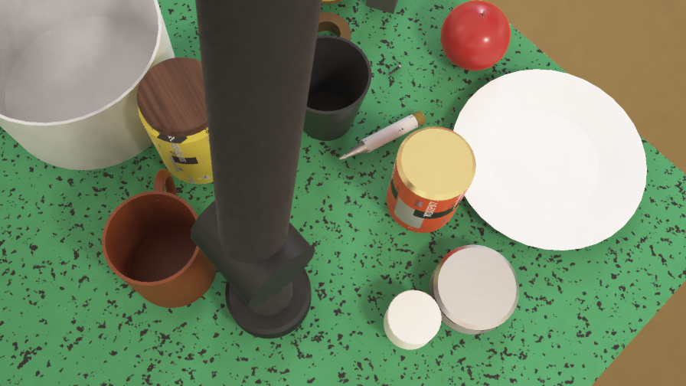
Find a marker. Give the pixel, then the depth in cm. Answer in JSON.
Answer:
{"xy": [387, 134], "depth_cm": 74.4}

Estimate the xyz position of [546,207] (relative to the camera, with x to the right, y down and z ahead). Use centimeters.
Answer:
(21.7, 1.6, 73.3)

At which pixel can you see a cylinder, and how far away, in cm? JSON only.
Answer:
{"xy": [412, 319], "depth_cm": 65.2}

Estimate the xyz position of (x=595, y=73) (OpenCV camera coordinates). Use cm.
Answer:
(60.0, -28.5, 163.6)

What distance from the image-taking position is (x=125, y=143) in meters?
0.71

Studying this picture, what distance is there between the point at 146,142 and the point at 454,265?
34.8 centimetres

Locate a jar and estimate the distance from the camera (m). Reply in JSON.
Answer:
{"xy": [178, 117], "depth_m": 0.616}

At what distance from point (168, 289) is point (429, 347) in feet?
0.85

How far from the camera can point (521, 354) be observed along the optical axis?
683mm

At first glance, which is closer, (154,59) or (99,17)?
(154,59)

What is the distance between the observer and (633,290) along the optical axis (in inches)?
27.94

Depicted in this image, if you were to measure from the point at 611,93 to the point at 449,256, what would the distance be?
1.12 meters

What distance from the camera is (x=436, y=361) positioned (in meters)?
0.68

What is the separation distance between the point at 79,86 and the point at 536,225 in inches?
20.45

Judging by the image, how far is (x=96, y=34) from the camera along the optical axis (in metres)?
0.79

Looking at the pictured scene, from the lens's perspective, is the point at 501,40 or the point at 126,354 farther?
the point at 501,40

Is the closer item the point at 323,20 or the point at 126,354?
the point at 126,354

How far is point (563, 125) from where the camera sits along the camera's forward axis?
768 mm

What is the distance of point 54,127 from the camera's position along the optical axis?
2.072 feet

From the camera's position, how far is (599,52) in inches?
65.22

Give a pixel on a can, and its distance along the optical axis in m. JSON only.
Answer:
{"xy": [475, 289], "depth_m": 0.669}
